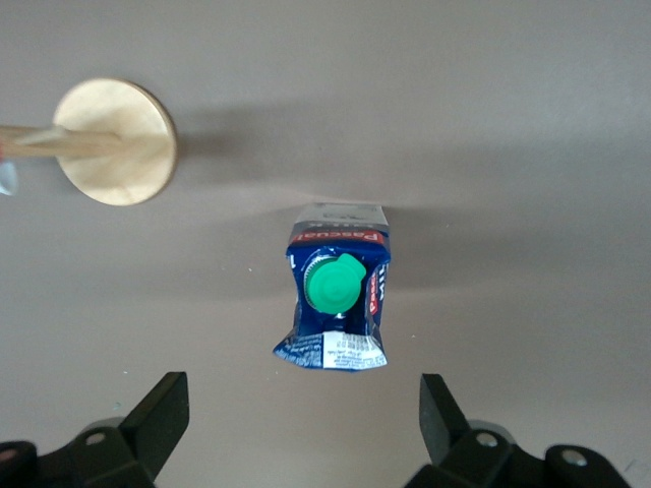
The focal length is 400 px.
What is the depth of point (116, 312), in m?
0.452
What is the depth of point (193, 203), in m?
0.415
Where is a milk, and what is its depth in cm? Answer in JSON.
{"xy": [336, 295], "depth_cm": 22.2}
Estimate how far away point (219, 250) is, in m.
0.427
